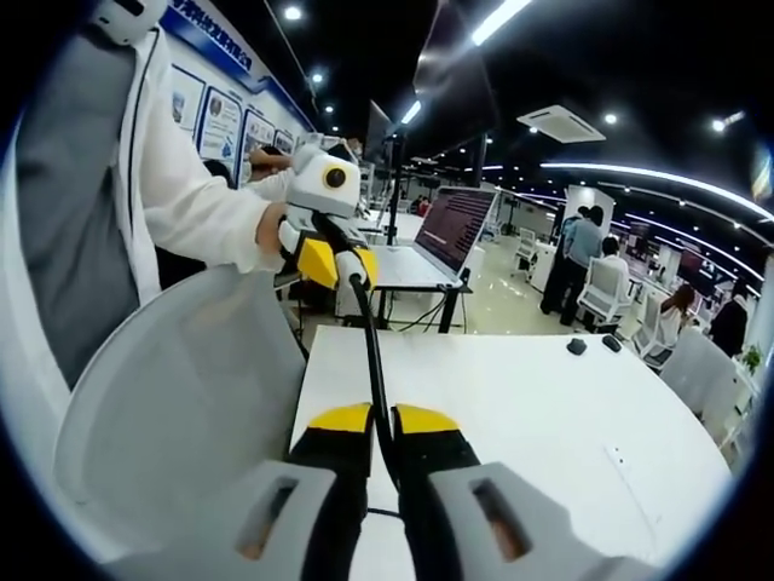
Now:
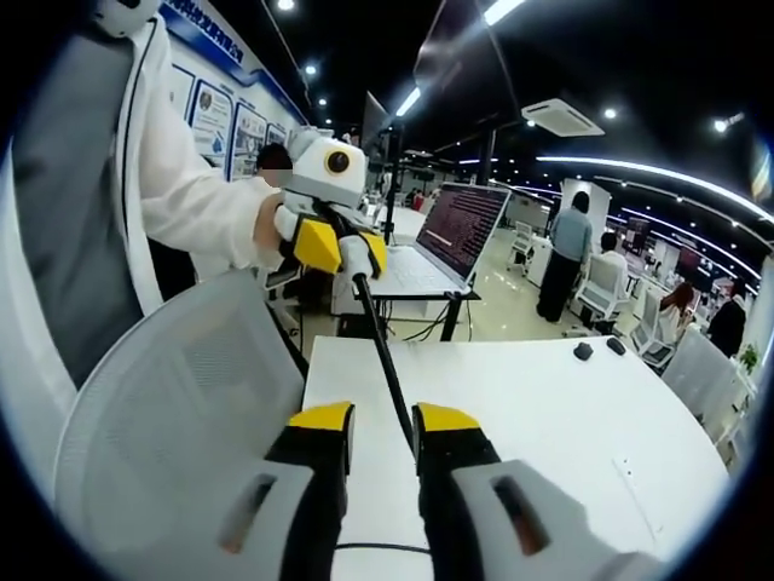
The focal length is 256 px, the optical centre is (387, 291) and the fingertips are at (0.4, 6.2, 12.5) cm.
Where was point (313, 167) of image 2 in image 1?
[313, 182]
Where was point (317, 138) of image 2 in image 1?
[317, 154]
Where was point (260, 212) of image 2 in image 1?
[263, 218]
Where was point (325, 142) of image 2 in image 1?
[324, 158]
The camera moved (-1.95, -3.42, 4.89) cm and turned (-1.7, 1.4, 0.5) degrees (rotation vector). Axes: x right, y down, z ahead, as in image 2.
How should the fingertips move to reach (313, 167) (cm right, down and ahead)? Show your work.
Match in image 1: (313, 182)
Lens distortion: too large to triangulate
Depth by eye ≈ 21.9 cm
Right of the camera ≈ -7.1 cm
Down from the camera ≈ -12.0 cm
From the fingertips = (right, down, depth) - fingertips = (-7.1, -12.0, 21.9) - (0.4, 6.2, 12.5) = (-7.5, -18.2, 9.4) cm
Is that point where the fingertips would close? no
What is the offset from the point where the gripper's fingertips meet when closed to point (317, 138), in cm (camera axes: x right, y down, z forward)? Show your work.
Match in image 1: (317, 154)
Lens distortion: too large to triangulate
Depth by eye ≈ 21.7 cm
Right of the camera ≈ -7.0 cm
Down from the camera ≈ -15.4 cm
From the fingertips = (right, down, depth) - fingertips = (-7.0, -15.4, 21.7) - (0.4, 6.2, 12.5) = (-7.4, -21.6, 9.2) cm
Is that point where the fingertips would close? no
